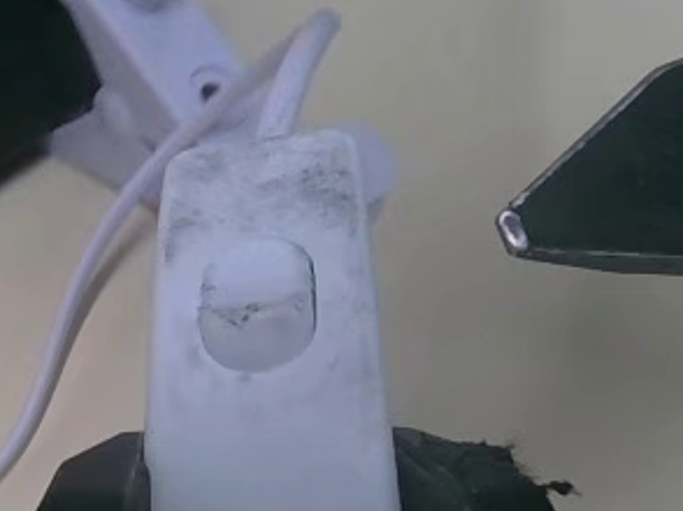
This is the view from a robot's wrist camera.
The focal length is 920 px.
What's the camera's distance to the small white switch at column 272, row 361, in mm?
95
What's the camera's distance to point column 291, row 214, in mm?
109
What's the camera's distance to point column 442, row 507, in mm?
80
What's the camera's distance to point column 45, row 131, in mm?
255
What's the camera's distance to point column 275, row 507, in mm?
85
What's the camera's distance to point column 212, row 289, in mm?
101
